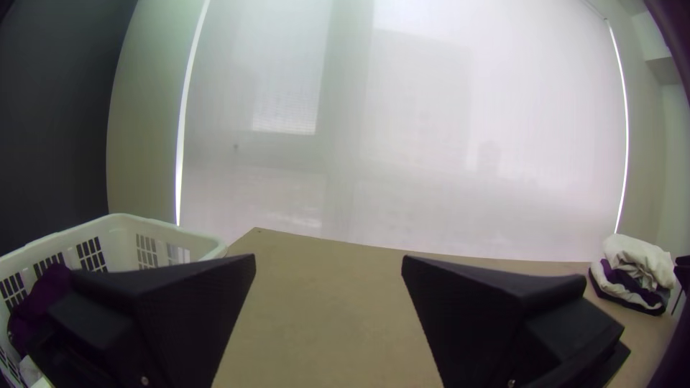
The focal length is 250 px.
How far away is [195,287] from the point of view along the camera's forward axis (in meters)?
0.061

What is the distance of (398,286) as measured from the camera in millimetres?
351

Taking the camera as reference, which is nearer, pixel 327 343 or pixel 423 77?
pixel 327 343

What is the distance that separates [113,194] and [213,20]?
0.852 m

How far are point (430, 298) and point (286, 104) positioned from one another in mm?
647

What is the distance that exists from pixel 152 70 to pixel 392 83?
0.860m

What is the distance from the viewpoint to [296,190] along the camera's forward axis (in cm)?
68.3

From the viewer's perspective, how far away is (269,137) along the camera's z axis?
26.12 inches

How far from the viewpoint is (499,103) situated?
1.825ft

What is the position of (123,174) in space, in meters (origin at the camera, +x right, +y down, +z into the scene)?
(-0.858, -0.103, 0.782)

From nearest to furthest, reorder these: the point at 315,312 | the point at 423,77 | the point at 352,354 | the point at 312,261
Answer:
the point at 352,354 < the point at 315,312 < the point at 312,261 < the point at 423,77

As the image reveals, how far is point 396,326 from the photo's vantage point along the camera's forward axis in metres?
0.265

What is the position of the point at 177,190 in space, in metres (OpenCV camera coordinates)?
(-0.515, -0.027, 0.744)

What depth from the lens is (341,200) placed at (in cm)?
67.3

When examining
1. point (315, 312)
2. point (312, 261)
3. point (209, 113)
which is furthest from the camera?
point (209, 113)

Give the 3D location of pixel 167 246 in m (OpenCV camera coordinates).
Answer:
(-0.352, 0.105, 0.458)

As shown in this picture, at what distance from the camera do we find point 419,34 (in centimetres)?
54.9

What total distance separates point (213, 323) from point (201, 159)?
75.2cm

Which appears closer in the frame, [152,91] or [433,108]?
[433,108]

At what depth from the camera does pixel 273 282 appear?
0.325 metres

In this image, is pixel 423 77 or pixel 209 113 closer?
pixel 423 77

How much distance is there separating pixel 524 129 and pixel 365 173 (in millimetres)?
527

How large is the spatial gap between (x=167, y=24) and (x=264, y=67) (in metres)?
0.528
